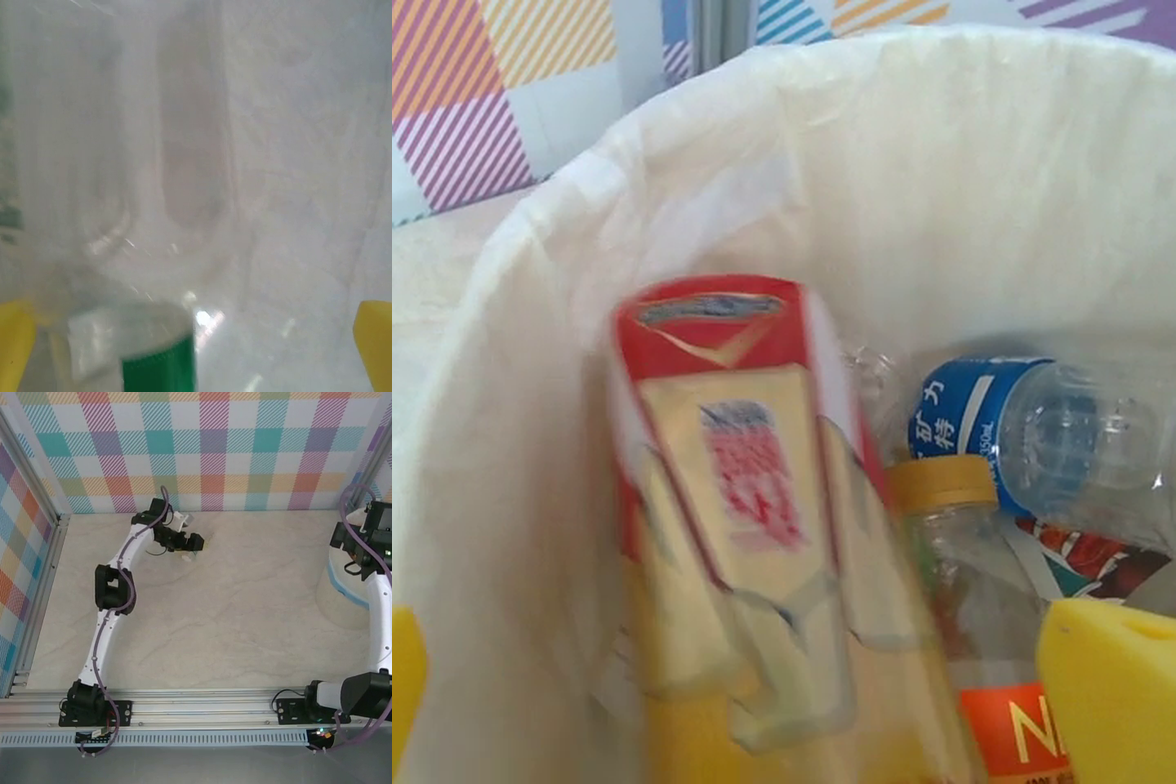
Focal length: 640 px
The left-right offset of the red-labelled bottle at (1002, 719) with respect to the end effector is 81mm to the right.
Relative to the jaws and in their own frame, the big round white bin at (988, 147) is 74mm to the right, 55mm up and 124mm forward.
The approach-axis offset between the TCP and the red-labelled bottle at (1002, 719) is 58mm.
